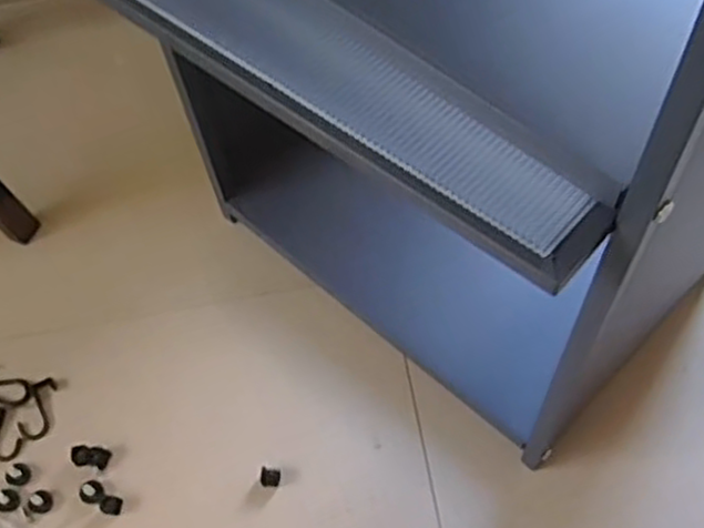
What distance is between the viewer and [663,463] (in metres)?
0.646

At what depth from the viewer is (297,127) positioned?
0.420 metres

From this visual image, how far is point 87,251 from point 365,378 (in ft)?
1.196

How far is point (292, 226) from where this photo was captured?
0.759 meters

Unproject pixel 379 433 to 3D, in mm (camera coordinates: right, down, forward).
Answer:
(25, 149, 678)

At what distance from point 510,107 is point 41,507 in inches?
19.75

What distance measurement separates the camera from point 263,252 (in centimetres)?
77.1

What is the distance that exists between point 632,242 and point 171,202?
619mm

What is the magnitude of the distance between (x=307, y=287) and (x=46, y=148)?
18.38 inches

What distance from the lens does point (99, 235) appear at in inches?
35.24

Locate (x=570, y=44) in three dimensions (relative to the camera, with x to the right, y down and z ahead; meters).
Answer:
(0.134, -0.131, 0.508)

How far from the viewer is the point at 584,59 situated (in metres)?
0.505

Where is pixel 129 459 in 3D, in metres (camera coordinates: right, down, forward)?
(-0.196, 0.174, 0.686)

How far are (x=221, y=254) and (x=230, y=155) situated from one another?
94mm

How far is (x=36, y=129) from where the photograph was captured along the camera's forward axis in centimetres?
101.3

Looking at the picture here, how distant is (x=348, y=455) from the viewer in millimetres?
672

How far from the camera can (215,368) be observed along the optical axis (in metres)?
0.707
